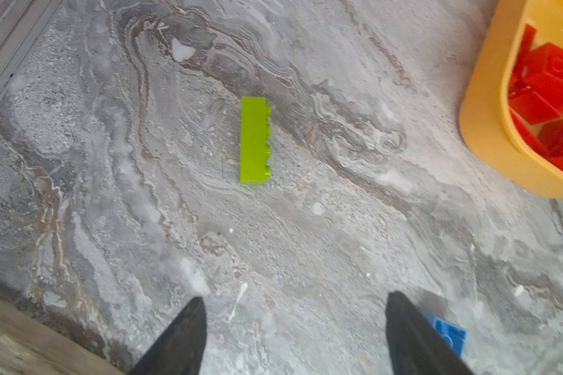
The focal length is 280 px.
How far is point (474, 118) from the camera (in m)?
0.26
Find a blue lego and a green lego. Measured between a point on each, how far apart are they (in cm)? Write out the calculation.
Blue lego: at (453, 330), depth ≈ 23.5 cm
Green lego: at (255, 112), depth ≈ 22.2 cm
Gap across the image ≈ 23.5 cm
Depth gap = 23.5 - 22.2 = 1.3 cm
Straight-line distance = √(gap across the image² + depth gap²) = √(23.5² + 1.3²) = 23.5 cm
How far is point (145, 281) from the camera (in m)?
0.21
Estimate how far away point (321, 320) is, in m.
0.23
